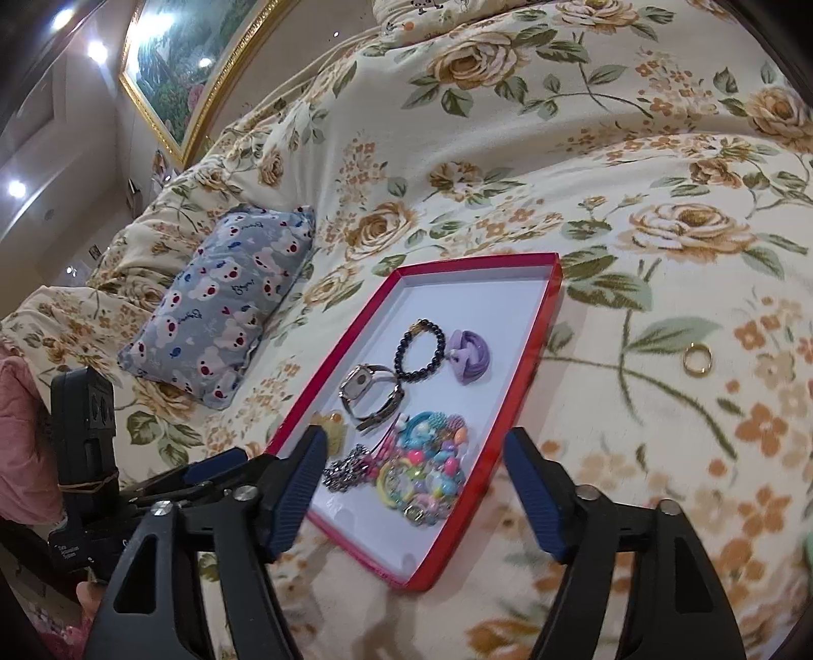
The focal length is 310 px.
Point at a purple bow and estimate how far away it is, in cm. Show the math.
Location: (467, 349)
Opposite edges: (450, 362), (486, 344)
Apparent size = √((486 − 450)² + (362 − 344)²) = 40 px
Actual size ≈ 3.4 cm
Depth = focal length × actual size / apparent size = 310 × 3.4 / 40 = 26.4 cm
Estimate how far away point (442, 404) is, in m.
0.25
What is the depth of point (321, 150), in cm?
59.2
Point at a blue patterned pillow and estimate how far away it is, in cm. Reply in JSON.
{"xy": [198, 340], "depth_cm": 53.7}
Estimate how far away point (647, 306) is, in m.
0.20
